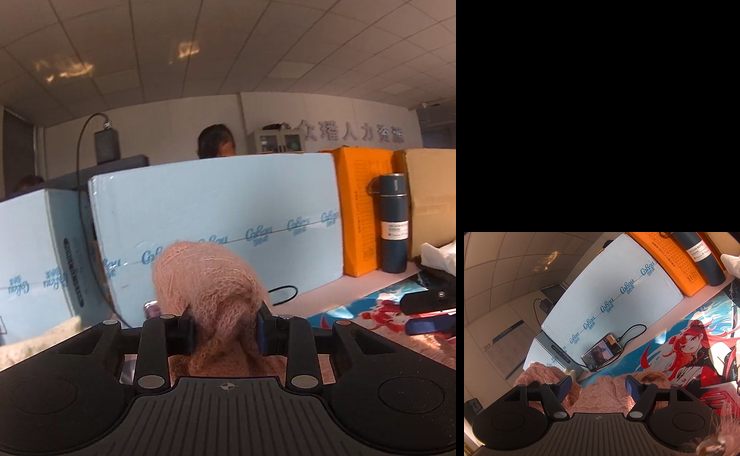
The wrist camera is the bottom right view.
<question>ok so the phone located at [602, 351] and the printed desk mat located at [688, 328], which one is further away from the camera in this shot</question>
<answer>phone</answer>
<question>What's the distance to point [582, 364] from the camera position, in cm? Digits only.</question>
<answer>53.1</answer>
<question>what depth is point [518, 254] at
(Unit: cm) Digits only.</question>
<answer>147.8</answer>
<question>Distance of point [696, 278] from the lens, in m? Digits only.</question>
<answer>0.251</answer>
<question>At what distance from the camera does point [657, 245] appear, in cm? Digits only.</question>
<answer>24.5</answer>
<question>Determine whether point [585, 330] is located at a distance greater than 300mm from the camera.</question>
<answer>Yes</answer>
